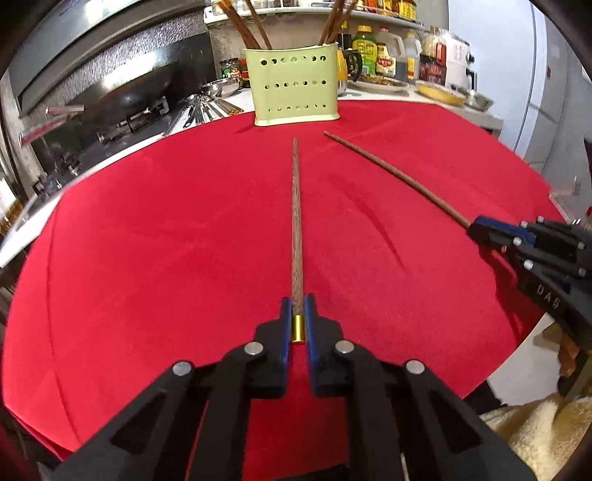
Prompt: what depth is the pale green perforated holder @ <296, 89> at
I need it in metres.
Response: 0.282

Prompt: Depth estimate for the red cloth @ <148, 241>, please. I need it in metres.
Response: 0.179

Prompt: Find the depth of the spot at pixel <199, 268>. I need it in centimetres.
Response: 15.6

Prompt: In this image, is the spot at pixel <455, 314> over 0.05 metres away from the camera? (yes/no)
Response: yes

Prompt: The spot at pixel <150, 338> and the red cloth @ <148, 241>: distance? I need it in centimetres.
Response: 9.7

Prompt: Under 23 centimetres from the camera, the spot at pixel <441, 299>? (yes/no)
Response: yes

